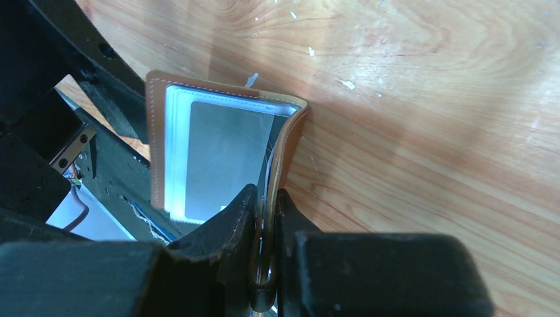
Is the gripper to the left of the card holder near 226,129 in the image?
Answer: No.
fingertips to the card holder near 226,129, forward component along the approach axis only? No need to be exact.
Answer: Looks like 3 cm.
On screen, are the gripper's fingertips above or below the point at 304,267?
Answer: The gripper's fingertips appear above the point at 304,267 in the picture.
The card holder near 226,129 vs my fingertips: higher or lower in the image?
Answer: In the image, the card holder near 226,129 appears higher than the fingertips.
